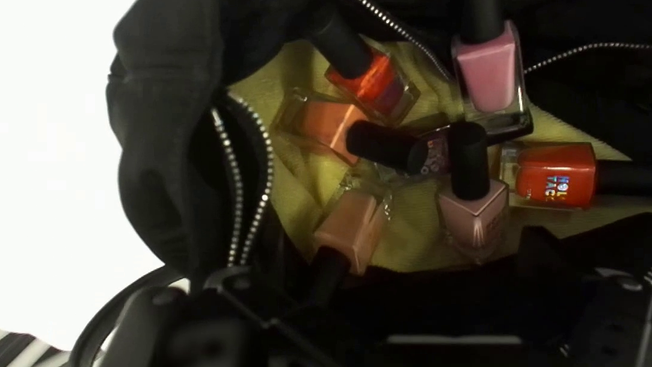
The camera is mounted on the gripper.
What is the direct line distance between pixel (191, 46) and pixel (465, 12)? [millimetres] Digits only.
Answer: 120
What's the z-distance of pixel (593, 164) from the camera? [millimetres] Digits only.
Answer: 211
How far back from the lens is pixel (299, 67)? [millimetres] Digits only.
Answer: 226
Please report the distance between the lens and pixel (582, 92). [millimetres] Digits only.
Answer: 228
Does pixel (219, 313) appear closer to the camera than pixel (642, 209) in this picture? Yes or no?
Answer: Yes
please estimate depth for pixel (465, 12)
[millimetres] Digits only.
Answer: 182
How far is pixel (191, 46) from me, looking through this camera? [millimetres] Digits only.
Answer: 113
